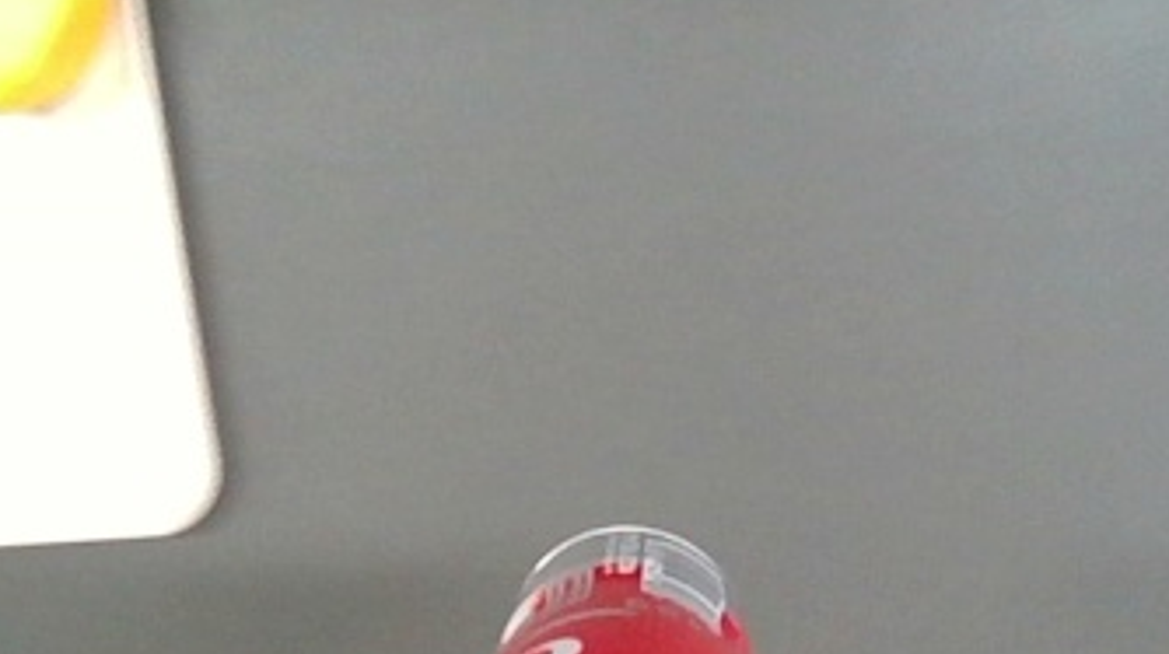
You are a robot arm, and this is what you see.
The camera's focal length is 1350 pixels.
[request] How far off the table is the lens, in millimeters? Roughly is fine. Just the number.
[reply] 591
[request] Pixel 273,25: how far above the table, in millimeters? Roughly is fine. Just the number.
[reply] 0
